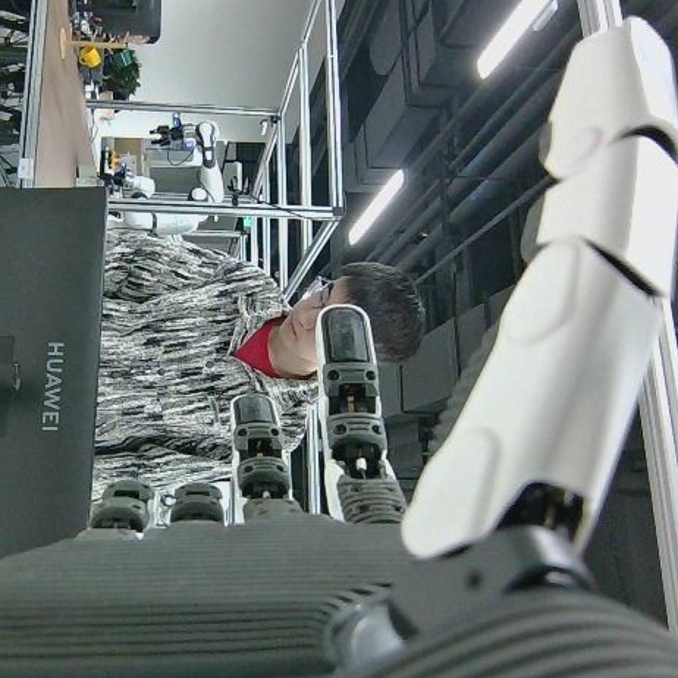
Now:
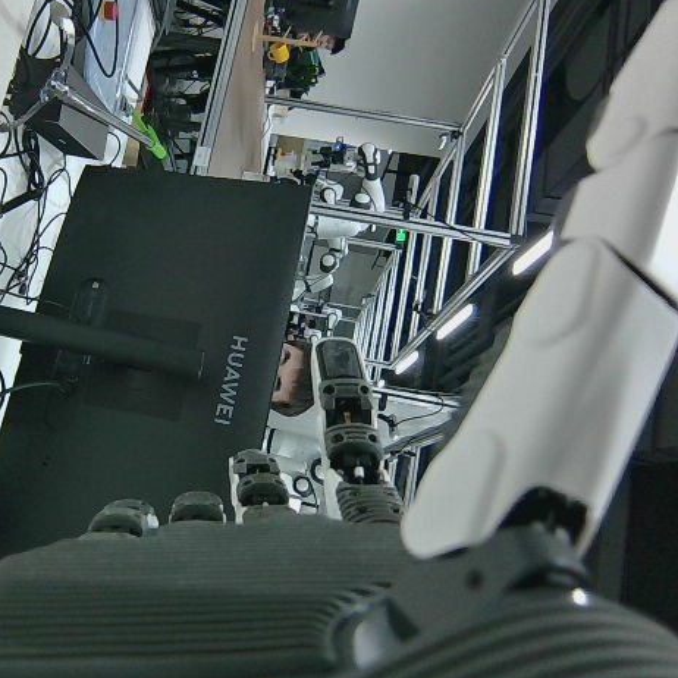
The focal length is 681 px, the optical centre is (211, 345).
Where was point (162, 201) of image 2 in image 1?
out of view
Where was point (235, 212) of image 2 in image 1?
[33, 221]
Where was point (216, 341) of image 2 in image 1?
[33, 350]
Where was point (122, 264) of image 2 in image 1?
out of view
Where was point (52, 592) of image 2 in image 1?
on the gripper
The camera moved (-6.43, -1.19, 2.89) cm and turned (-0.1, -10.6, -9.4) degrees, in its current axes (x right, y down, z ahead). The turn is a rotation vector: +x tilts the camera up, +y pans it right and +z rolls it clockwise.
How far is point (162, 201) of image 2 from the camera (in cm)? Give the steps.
In image 1: out of view, so can't triangulate
Depth by eye ~ 88.7 cm
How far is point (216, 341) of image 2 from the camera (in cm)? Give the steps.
In image 1: (33, 350)
Lens distortion: small
Corrected for the turn = (33, 350) rotated by (0.1, 10.6, 9.4) degrees = (164, 331)
Shift in x = 164 - 216 = -52 px
Pixels from centre = 164 - 211 = -47 px
Depth = (focal length * move right - pixels from centre * move ahead) / shift = (681 * (-6.43) - (-47) * 2.89) / (-52) = (-4378.83 - (-135.83)) / (-52) = -4243 / (-52) = 81.6 cm
